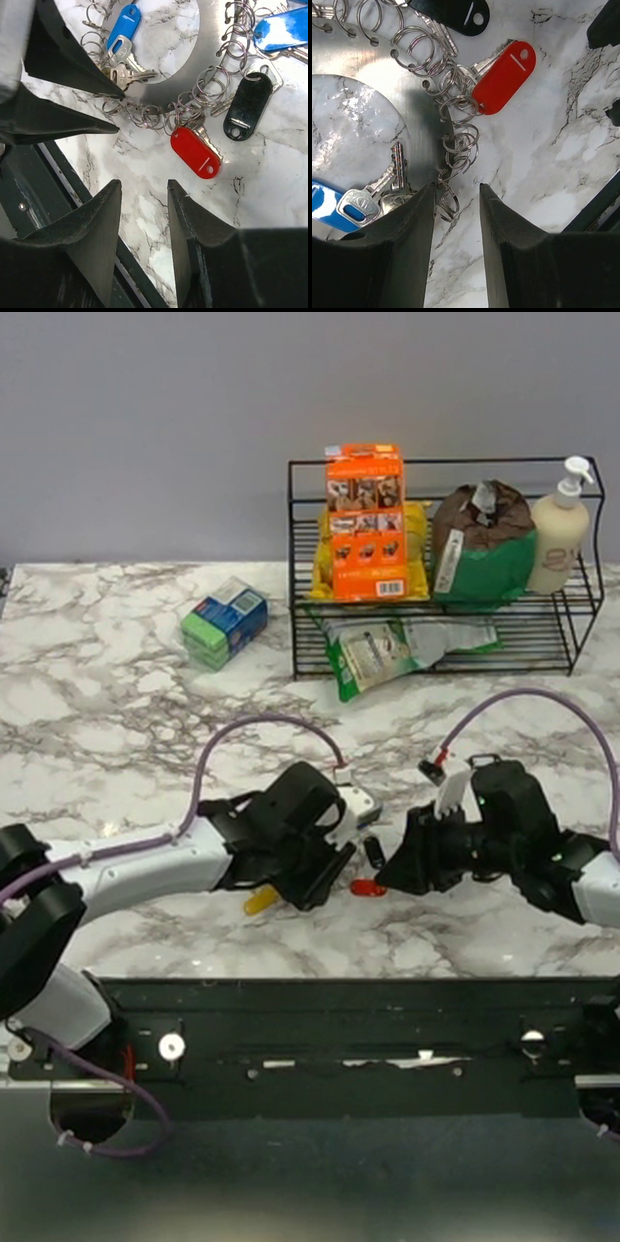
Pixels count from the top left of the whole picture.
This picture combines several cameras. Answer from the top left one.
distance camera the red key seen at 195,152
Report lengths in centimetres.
20.1 cm.
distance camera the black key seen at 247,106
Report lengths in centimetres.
17.7 cm.
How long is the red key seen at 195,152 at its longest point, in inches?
1.8 in.
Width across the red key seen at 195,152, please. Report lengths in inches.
1.0 in.
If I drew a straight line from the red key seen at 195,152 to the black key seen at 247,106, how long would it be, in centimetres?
5.1 cm.
